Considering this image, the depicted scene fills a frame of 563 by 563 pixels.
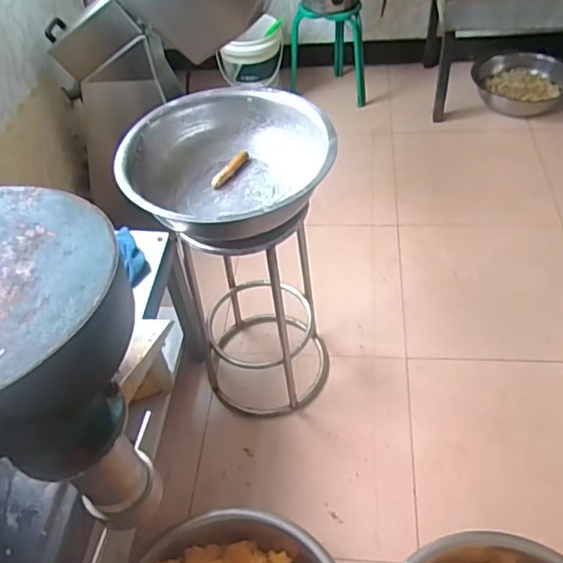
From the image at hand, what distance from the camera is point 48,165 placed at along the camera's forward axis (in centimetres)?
183.2

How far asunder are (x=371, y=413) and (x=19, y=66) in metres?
1.46

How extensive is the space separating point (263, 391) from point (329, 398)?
197 millimetres

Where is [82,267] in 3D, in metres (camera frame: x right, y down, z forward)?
(-0.171, -0.012, 0.480)

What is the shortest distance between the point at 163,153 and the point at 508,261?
1335 mm

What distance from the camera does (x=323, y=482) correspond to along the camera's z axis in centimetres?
150.0

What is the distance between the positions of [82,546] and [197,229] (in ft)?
2.05

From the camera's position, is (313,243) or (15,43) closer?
(15,43)

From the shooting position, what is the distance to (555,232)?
2.06 meters

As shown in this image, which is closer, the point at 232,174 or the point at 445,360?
the point at 232,174

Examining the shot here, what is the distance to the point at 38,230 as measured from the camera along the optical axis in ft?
1.71

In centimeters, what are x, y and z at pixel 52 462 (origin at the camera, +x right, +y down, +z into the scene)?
(-25.3, 19.9, 61.7)

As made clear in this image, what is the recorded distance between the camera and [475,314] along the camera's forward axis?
72.58 inches

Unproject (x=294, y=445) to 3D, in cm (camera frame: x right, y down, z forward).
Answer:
(3.6, 46.2, 157.2)

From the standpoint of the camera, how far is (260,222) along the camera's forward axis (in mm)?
1184

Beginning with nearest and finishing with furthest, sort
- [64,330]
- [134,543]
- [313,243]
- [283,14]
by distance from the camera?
[64,330] → [134,543] → [313,243] → [283,14]

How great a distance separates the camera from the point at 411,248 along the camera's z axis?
2.08 metres

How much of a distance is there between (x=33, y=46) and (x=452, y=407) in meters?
1.68

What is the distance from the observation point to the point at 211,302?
63.29 inches

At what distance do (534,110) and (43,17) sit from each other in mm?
2109

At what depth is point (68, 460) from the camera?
62.6cm

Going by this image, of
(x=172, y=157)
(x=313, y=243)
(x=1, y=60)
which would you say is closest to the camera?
(x=172, y=157)

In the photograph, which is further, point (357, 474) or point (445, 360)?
point (445, 360)
